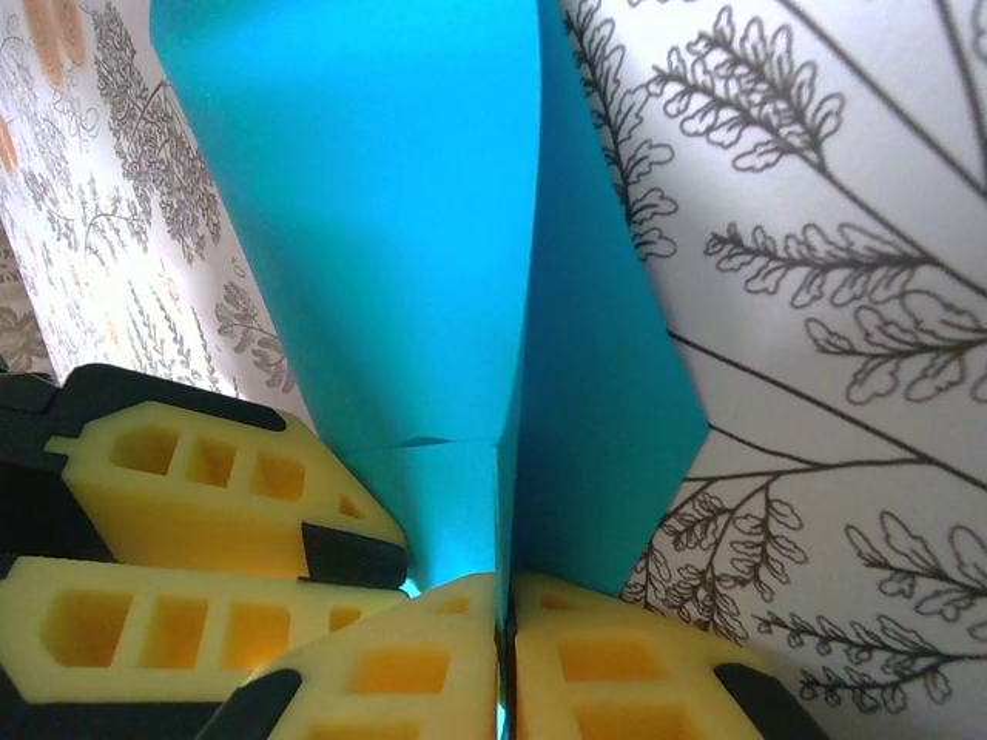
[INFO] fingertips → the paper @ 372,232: 2.4 inches
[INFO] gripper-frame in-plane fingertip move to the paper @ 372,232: left: 0.8 inches and up: 2.1 inches
